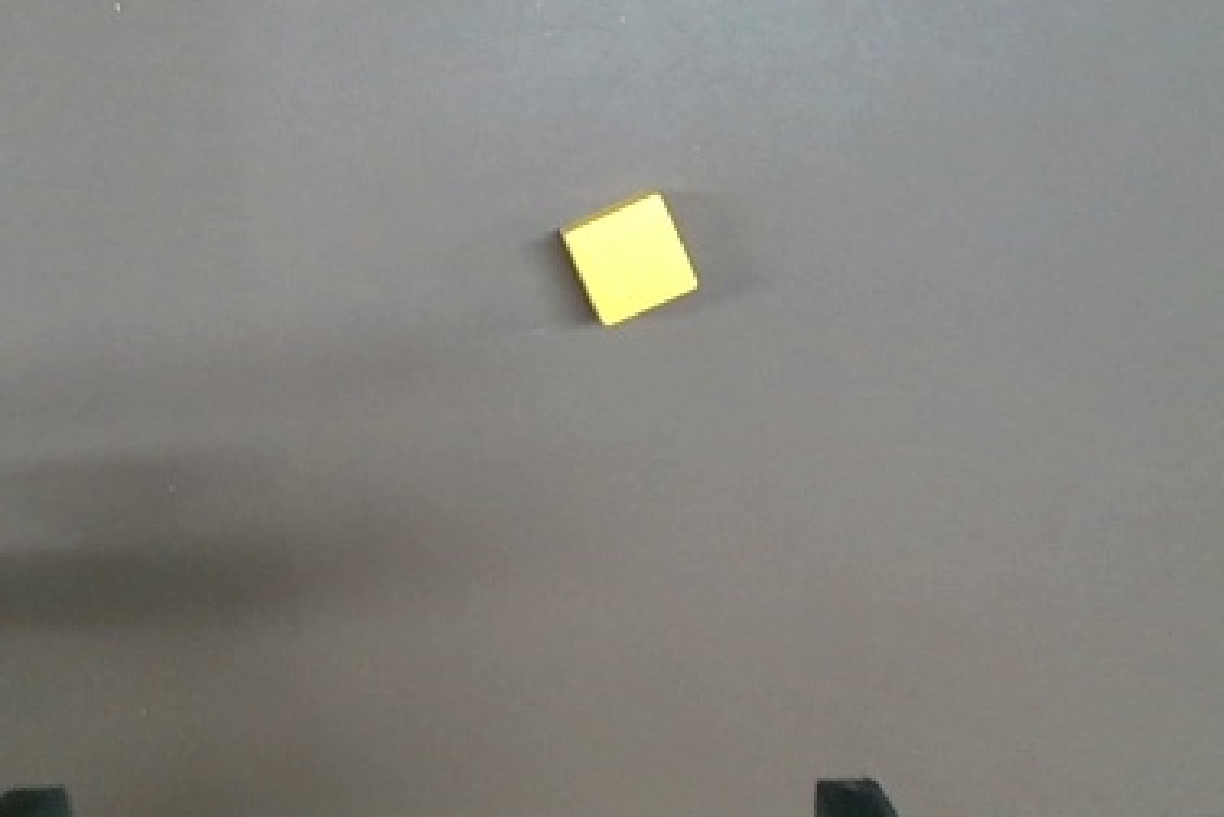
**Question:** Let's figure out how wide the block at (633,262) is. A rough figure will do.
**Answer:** approx. 2 in

